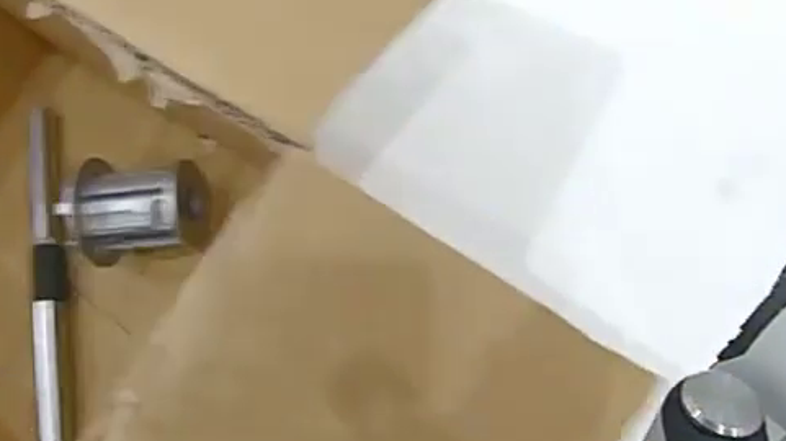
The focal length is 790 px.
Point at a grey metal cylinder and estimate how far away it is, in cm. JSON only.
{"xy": [110, 213], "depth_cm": 39.7}
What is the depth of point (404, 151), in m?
0.40
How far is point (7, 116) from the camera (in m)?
0.49
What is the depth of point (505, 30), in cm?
40.1
